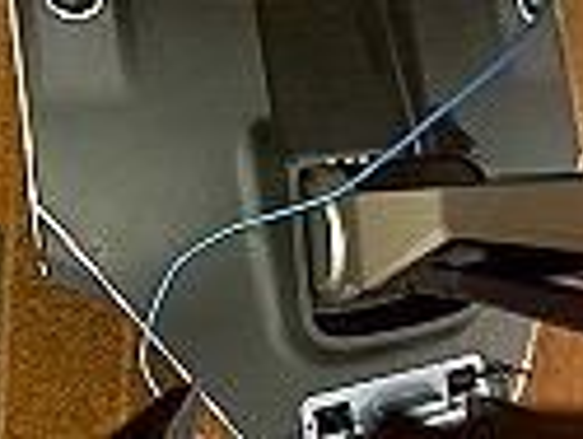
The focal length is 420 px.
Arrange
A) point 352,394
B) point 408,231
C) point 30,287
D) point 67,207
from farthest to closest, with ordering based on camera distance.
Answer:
1. point 30,287
2. point 352,394
3. point 67,207
4. point 408,231

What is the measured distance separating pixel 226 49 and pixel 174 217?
0.579ft

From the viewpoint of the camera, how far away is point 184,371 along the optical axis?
0.384 m

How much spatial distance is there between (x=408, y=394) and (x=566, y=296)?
30.5 centimetres

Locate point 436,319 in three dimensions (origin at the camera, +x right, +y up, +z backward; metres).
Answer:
(0.147, -0.103, -0.448)

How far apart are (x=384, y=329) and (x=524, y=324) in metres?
0.204

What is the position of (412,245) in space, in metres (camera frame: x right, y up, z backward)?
(0.081, -0.017, -0.294)

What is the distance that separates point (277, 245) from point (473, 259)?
0.172m

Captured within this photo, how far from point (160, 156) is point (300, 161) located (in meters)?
0.155

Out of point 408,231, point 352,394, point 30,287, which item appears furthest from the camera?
point 30,287

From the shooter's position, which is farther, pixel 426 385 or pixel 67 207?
pixel 426 385

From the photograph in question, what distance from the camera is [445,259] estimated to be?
30.2cm

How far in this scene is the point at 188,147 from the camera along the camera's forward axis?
40.1 cm

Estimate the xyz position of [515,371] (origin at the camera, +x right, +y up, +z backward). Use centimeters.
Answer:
(25.3, -17.3, -50.4)

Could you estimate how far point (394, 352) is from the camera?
0.470 metres

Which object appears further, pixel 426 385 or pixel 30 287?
pixel 30 287

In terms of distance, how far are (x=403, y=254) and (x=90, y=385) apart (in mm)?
571

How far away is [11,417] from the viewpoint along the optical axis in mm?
605

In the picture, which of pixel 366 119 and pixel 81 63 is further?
pixel 366 119

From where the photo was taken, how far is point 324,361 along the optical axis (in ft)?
1.471

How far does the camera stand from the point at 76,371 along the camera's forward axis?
0.635 meters

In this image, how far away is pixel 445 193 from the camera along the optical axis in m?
0.268

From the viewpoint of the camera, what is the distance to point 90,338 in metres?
0.640
